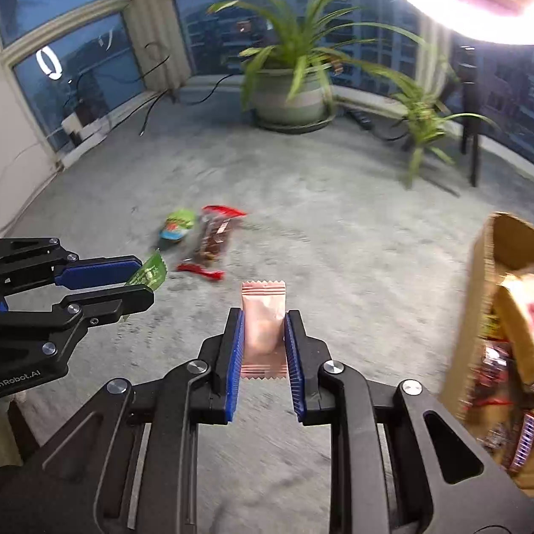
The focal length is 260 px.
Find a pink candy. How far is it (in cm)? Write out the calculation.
Location: (263, 322)
Endpoints: (264, 280), (264, 378)
Size in pixels = 378 - 280 = 98 px
Physical size ~ 5.0 cm
Depth = focal length * physical size / size in pixels = 260 * 5.0 / 98 = 13.3 cm
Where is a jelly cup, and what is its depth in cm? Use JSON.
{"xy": [177, 225], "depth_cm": 29.3}
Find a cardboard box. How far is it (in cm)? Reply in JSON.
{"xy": [476, 288], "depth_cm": 17.5}
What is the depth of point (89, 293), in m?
0.120
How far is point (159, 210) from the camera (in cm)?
34.0
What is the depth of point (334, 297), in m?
0.235
